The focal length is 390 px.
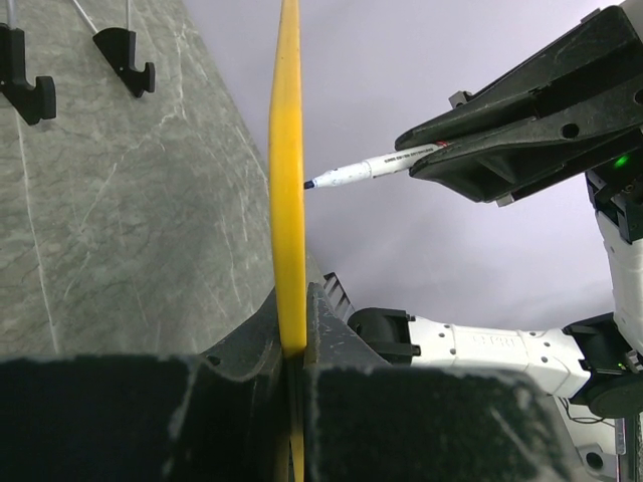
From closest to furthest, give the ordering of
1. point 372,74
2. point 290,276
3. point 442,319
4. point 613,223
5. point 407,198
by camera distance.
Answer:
point 290,276, point 613,223, point 372,74, point 407,198, point 442,319

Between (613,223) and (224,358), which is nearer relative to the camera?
(224,358)

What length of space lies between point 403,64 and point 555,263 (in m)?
0.43

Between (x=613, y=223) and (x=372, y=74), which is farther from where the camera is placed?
(x=372, y=74)

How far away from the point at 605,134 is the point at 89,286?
0.34m

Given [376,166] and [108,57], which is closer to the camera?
[376,166]

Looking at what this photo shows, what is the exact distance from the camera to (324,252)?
2.496ft

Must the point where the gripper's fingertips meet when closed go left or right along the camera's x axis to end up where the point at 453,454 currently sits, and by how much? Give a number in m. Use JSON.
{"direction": "right", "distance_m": 0.016}

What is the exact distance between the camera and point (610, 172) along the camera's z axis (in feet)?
0.96

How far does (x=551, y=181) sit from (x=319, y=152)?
0.51 metres

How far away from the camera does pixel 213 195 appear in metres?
0.50

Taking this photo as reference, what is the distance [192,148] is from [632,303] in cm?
50.9

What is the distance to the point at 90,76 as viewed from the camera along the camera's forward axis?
386 mm

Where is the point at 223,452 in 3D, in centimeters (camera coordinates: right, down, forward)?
(-1.2, 2.7, 5.0)

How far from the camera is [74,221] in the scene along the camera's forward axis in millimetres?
304

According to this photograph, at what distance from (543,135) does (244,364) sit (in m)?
0.18

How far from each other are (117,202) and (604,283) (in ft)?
2.47

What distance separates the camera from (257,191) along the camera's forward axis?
618 mm

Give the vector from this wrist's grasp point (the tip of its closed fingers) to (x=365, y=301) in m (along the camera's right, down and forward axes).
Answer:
(0.094, 0.097, 0.626)

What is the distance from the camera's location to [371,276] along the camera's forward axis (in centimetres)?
75.7

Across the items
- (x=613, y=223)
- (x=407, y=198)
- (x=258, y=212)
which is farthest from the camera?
(x=407, y=198)

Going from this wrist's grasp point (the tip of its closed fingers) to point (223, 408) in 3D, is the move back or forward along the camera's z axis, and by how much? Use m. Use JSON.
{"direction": "back", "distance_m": 0.102}

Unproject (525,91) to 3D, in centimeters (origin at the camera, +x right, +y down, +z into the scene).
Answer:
(10.3, -7.6, 19.4)

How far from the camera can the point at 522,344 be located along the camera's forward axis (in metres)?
0.43

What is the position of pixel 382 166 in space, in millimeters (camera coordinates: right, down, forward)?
(29, -37, 187)

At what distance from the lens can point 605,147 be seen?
0.683 feet

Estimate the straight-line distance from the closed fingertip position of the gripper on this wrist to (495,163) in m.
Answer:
0.14
